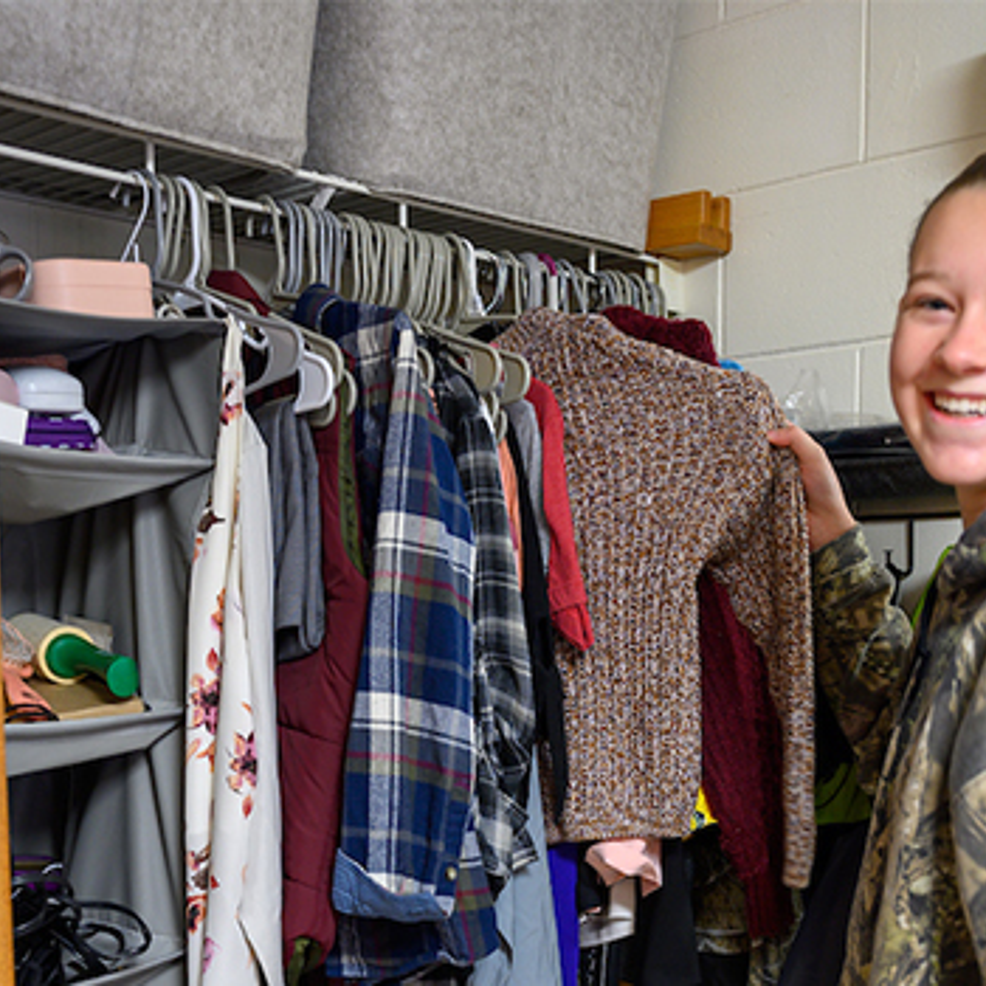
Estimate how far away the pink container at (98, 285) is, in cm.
117.3
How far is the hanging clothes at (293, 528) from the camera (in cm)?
128.5
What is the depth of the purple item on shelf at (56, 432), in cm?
117.0
